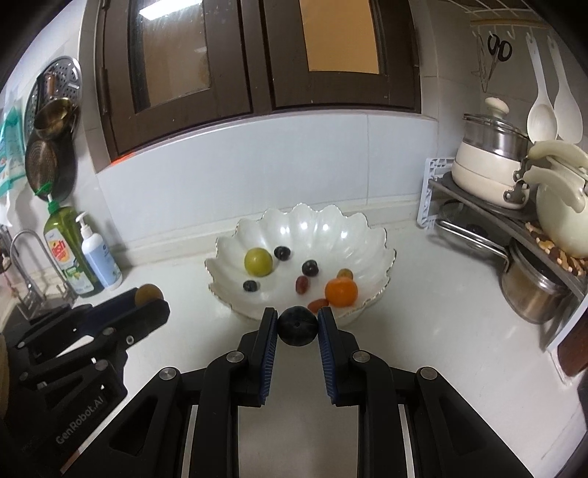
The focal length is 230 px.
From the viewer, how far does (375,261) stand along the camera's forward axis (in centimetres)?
33.3

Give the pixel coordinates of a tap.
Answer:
(31, 286)

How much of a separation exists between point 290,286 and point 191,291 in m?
0.185

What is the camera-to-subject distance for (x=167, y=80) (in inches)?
12.68

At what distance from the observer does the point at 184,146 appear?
0.352 m

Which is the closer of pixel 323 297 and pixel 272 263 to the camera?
pixel 323 297

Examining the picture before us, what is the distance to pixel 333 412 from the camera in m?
0.200

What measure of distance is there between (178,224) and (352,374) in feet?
1.556

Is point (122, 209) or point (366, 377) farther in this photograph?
point (122, 209)

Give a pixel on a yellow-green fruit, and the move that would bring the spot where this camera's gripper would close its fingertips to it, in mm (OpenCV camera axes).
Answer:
[258,261], offset (-64, -22, 233)

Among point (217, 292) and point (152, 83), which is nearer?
point (217, 292)

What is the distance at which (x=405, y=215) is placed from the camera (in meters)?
0.495

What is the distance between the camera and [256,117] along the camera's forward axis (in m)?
0.391

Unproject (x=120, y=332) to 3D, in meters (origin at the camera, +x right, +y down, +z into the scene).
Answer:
(-0.093, 0.042, 0.086)

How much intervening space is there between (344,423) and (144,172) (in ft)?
1.734

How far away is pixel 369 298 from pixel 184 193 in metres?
0.389

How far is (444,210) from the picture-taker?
1.379ft

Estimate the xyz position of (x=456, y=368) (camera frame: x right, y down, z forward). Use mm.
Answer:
(203, 149, 208)

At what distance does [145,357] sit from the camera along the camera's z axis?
0.261 meters

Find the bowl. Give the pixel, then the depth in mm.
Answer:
[316,224], 440 mm

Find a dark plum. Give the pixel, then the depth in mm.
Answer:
(297, 325), 113 mm

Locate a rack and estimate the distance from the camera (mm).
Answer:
[490, 216], 260 mm
